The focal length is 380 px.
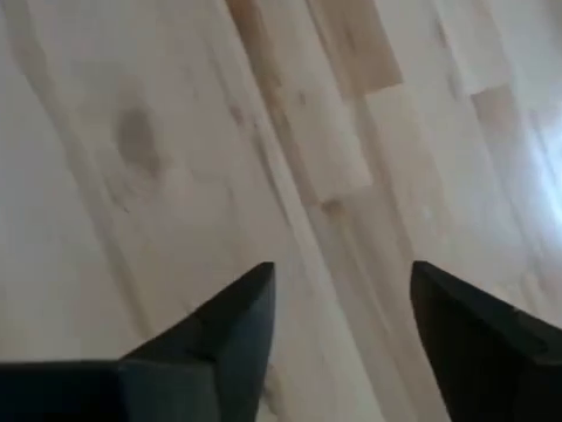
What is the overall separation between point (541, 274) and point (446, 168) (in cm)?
9.7

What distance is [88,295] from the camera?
0.17m

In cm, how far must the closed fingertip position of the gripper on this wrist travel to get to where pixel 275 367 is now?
10.2

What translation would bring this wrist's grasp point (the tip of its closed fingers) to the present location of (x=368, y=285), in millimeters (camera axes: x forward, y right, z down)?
(97, 29, 21)

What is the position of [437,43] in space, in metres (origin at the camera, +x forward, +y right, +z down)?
(0.234, 0.100, -0.106)

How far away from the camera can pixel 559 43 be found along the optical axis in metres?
0.26

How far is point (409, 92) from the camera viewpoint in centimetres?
22.5

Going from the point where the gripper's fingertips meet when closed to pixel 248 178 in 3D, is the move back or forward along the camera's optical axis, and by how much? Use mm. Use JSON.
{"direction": "forward", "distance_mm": 88}

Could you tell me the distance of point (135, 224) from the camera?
0.18 metres

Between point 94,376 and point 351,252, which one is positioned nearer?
point 94,376

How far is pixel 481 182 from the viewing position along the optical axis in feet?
0.76

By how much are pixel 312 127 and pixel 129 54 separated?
3.80 inches

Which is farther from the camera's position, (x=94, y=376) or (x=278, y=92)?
(x=278, y=92)

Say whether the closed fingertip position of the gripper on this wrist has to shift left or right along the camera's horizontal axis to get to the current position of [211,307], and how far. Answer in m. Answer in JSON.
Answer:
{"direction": "left", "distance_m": 0.033}

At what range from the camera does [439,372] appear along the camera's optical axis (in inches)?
3.35

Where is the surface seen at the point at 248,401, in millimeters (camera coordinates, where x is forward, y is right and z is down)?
(79, -6, 39)

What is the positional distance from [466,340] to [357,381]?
0.463 ft

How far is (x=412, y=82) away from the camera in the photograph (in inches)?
8.90

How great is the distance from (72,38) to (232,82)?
0.07 metres

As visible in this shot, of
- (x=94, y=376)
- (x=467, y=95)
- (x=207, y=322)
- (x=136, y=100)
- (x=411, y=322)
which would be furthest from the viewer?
(x=467, y=95)

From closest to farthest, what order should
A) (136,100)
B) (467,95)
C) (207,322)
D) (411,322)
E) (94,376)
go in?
(94,376)
(207,322)
(136,100)
(411,322)
(467,95)

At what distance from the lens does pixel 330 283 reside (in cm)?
20.0

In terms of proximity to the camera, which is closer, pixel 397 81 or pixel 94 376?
pixel 94 376

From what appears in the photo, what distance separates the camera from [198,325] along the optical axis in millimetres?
71

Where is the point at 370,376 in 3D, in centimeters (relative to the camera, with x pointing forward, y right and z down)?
(19.9, 4.8, 8.9)

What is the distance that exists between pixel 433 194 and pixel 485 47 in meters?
0.11

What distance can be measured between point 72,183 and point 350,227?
136 mm
